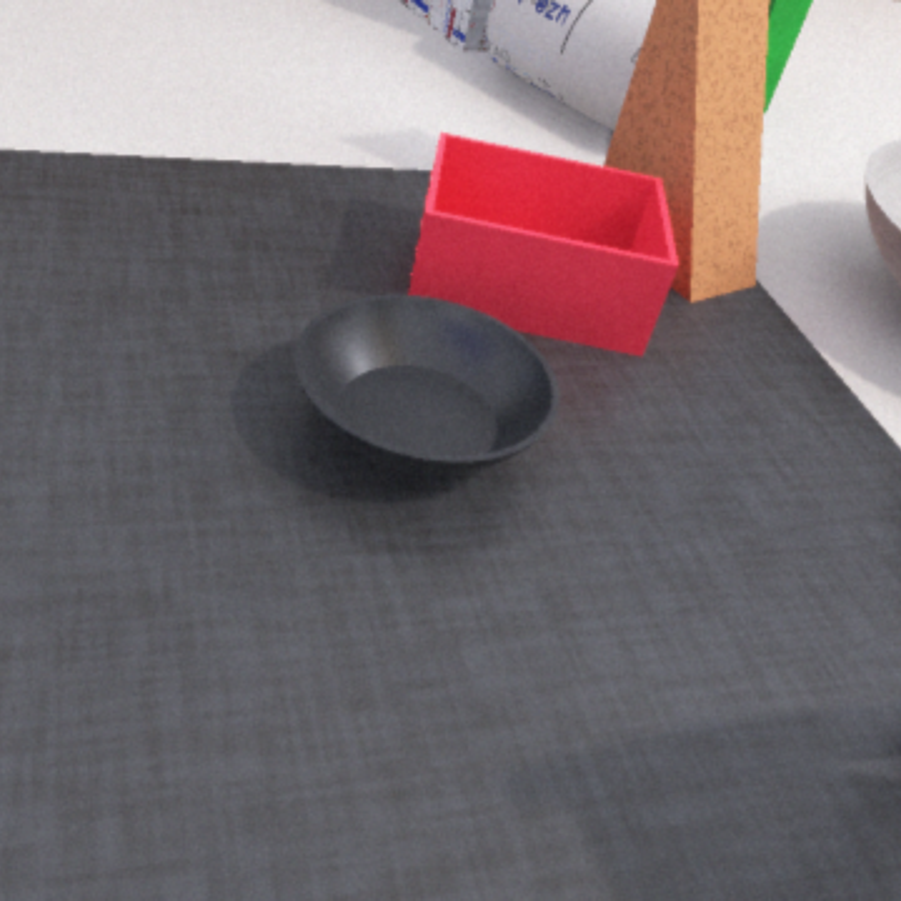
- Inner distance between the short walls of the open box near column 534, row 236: 86 mm
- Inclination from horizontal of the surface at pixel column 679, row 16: 90 deg
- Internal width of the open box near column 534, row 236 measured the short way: 64 mm
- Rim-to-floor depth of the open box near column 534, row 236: 37 mm
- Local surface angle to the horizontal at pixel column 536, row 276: 90 deg
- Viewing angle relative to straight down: 50 deg
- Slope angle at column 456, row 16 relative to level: 89 deg
